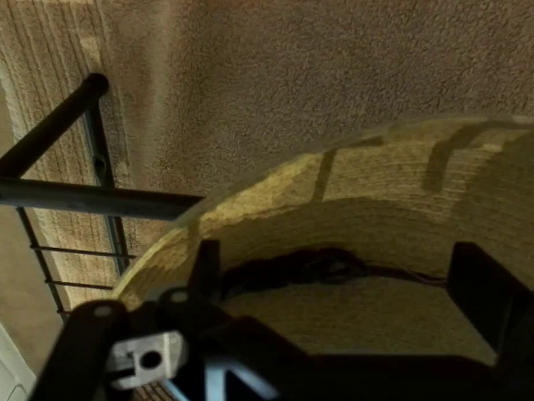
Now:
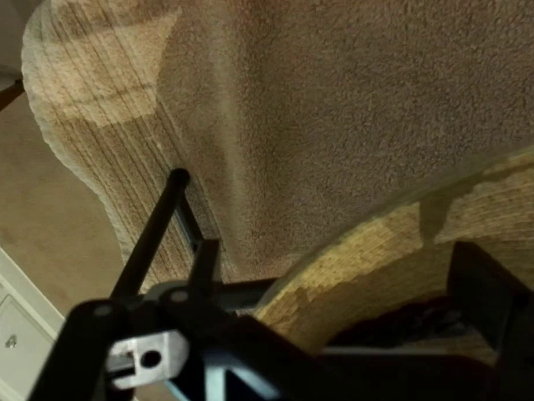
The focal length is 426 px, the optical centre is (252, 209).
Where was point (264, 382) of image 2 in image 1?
on the gripper
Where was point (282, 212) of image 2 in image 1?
[196, 150]
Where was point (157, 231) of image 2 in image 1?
[56, 130]
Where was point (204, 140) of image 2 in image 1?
[132, 50]
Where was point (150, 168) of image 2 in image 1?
[66, 64]
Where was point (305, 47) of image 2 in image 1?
out of view
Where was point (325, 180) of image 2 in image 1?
[245, 128]
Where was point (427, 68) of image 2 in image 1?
[365, 43]
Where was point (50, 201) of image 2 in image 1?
out of view
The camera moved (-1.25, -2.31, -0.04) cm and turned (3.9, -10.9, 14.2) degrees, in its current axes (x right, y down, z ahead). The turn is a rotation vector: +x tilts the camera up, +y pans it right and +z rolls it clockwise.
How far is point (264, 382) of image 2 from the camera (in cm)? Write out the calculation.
Same point in image 1: it moves with the camera, so can't triangulate
Estimated depth ≈ 7.9 cm
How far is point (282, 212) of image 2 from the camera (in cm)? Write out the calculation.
Same point in image 1: (196, 150)
Lens distortion: small
Without the rotation = (196, 150) rotated by (-3.9, 10.9, -14.2) degrees = (268, 185)
Disparity in y = 185 - 212 = -27 px
Pixels from centre = 185 - 209 = -24 px
Depth = (focal length × move down - pixels from centre × move ahead) / disparity = (426 × (-2.31) - (-24) × (-0.04)) / (-27) = (-984.06 - 0.96) / (-27) = -985.02 / (-27) = 36.5 cm
